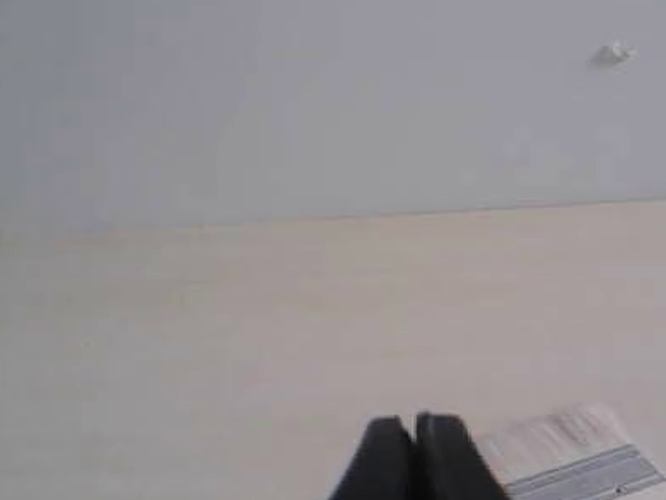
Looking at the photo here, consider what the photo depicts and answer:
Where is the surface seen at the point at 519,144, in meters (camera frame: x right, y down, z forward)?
(0.152, -0.086, 0.672)

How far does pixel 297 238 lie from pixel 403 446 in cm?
59.4

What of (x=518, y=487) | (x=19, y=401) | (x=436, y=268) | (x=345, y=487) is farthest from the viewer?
(x=436, y=268)

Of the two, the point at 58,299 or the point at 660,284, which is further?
the point at 58,299

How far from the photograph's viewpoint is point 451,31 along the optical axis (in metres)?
0.631

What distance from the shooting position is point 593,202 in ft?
2.269

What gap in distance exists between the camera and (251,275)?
641mm

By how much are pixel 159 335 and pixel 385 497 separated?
1.649 ft

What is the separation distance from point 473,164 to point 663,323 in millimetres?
222

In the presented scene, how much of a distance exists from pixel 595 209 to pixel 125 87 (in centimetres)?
38.9

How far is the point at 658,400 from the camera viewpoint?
450 mm

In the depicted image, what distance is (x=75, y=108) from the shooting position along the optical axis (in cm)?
68.3

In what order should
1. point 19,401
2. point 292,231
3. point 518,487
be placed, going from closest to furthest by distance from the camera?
point 518,487, point 19,401, point 292,231

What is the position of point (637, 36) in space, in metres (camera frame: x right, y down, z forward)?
(0.231, -0.162, 0.623)

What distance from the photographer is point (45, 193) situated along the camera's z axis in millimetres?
725

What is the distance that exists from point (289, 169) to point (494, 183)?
0.558 ft

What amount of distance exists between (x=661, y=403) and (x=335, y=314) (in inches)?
8.76

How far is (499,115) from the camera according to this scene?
661 mm

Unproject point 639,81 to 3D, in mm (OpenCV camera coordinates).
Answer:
(238, -132, 639)

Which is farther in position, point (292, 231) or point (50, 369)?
point (292, 231)

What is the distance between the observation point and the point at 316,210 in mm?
714

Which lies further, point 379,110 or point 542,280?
point 379,110

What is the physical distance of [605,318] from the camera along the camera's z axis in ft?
1.741
